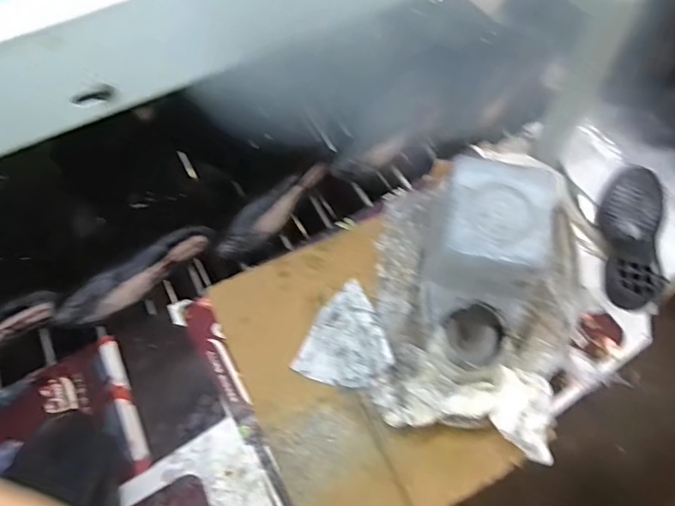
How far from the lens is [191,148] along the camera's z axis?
2.146 feet

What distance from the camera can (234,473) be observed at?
480 mm

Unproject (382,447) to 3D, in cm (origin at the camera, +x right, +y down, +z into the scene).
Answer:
(4.4, 18.9, 46.9)

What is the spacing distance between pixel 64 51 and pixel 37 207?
32.7cm

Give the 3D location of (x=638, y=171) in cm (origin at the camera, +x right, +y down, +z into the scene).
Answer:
(39.9, -10.8, 61.7)

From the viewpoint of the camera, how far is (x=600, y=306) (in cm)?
55.1

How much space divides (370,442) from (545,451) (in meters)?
0.162

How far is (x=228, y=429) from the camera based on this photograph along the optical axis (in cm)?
49.9

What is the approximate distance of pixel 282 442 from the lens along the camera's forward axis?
48.6 centimetres

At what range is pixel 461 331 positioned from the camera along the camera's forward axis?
49.3cm

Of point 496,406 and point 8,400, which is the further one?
point 8,400

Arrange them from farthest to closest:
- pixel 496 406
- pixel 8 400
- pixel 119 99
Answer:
pixel 8 400 → pixel 496 406 → pixel 119 99

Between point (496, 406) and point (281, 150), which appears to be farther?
point (281, 150)

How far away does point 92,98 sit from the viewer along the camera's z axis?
1.231 feet

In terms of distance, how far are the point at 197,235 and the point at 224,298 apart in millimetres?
107

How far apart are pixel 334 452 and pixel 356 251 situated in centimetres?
22.4

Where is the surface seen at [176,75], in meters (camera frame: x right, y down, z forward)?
(-0.131, -0.146, 0.406)

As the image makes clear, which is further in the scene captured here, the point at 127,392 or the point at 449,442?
the point at 127,392

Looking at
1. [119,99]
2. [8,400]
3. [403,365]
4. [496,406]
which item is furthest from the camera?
[8,400]

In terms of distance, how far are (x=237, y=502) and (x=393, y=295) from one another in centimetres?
25.7

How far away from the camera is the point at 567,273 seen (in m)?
0.530

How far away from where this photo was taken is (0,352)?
605mm

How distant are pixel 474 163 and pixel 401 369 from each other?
0.219 m
